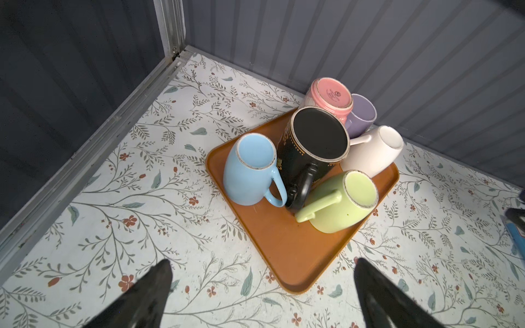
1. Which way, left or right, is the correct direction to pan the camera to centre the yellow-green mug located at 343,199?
right
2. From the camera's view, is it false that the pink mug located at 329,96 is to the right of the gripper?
no
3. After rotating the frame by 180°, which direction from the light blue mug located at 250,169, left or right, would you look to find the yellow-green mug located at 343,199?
left
